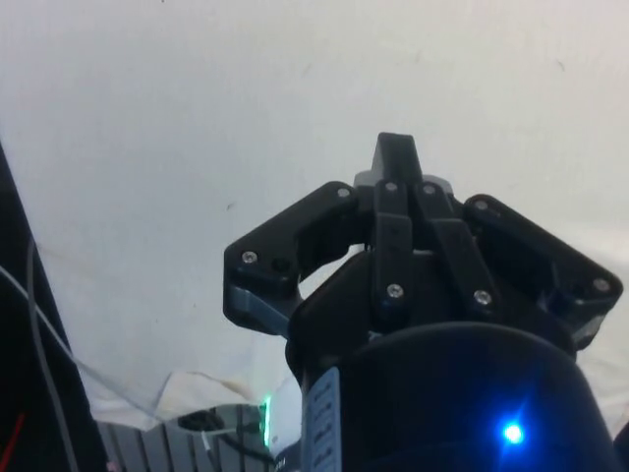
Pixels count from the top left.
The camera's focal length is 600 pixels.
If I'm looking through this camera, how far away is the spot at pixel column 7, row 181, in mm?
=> About 637 millimeters.
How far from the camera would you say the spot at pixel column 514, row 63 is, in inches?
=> Close to 21.4 inches.
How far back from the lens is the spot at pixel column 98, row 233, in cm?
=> The depth is 68.4 centimeters.
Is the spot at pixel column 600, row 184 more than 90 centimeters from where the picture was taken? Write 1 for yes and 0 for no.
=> 0
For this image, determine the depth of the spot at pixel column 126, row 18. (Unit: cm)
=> Roughly 52.0 centimeters from the viewpoint.
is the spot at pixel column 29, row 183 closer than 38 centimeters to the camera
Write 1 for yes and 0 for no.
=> 0
